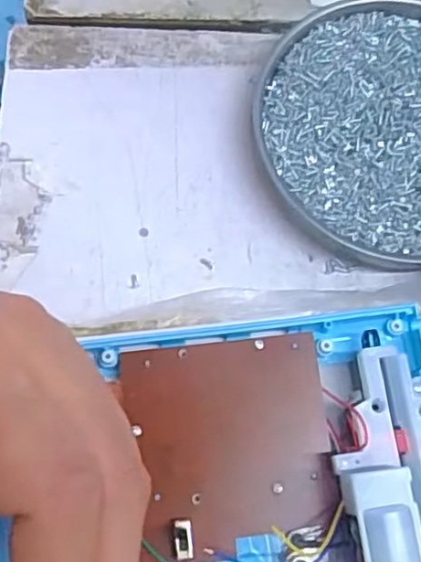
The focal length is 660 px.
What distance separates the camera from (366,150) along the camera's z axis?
31.0cm

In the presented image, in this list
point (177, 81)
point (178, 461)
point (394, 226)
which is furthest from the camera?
point (177, 81)

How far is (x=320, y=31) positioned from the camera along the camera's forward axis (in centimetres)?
31.6

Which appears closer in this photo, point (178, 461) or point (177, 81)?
point (178, 461)

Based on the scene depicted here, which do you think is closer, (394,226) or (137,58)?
(394,226)

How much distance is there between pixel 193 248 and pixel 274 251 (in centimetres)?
3.7

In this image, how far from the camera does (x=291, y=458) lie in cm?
23.9

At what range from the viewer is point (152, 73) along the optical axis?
33.4cm

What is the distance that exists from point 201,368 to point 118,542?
0.312 feet

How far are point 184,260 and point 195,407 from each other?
8.0 cm

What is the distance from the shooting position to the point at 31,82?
33.2 cm

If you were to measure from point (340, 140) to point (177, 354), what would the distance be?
0.135 m

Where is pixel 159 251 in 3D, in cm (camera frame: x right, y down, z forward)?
(-2.3, -1.3, 30.5)

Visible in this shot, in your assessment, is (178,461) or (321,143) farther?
(321,143)

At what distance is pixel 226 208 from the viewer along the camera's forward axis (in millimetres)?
313

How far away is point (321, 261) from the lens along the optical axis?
0.305m

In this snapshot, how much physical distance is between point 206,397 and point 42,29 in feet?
0.687

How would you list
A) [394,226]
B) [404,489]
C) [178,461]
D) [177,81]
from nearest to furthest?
1. [404,489]
2. [178,461]
3. [394,226]
4. [177,81]

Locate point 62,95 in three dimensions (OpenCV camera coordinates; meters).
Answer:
(-0.073, -0.091, 0.328)

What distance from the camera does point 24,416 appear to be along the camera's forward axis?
0.485 feet

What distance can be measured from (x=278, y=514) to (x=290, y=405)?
3.7cm

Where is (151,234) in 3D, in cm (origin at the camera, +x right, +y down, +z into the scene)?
(-2.7, -2.2, 30.7)

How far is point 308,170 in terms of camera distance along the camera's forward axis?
12.03 inches
